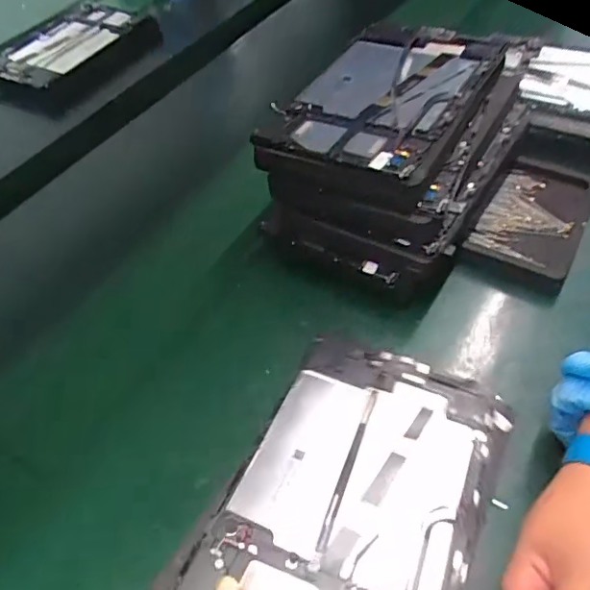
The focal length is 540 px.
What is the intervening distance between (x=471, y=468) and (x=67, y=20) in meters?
0.92

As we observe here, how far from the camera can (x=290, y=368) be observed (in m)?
0.47

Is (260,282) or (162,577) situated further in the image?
(260,282)

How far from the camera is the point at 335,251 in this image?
477mm

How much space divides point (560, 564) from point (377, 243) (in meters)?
0.26

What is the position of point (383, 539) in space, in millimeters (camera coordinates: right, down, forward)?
(53, 147, 325)

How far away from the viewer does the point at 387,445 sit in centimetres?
37.7

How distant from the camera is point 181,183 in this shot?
104.3cm

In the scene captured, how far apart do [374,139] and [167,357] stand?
260 millimetres

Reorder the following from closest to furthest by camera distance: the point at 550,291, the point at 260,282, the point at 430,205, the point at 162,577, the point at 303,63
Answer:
the point at 162,577 < the point at 430,205 < the point at 550,291 < the point at 260,282 < the point at 303,63

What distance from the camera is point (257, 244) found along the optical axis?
0.54 m

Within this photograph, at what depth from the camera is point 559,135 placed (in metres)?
0.55

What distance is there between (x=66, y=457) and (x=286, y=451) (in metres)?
0.18

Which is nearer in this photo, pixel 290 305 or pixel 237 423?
pixel 237 423

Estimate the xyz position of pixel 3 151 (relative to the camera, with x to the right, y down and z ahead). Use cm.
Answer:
(-45.6, -22.5, 84.6)

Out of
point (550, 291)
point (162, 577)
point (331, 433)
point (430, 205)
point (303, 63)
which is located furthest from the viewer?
point (303, 63)

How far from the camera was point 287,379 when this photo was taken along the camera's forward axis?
0.46 m

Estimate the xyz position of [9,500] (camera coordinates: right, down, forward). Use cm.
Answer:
(-21.3, 15.3, 40.2)

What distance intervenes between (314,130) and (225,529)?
1.056ft

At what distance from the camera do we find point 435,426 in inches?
15.50

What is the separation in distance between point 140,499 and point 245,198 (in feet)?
1.05

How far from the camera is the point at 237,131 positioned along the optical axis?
43.93 inches

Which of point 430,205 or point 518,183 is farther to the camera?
point 518,183
